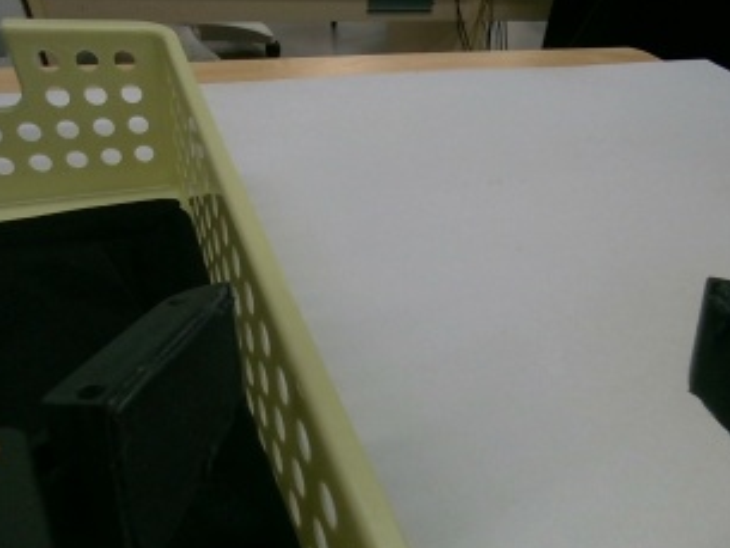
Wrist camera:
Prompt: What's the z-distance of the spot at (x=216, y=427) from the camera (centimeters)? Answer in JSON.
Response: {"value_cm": 8.5}

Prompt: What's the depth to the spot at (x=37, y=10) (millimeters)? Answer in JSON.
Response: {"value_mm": 1166}

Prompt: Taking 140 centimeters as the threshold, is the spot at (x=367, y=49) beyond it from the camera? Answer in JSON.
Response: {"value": true}

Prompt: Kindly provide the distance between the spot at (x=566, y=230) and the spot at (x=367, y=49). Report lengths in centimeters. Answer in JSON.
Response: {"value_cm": 198.6}

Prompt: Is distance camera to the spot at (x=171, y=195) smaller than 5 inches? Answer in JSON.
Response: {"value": false}

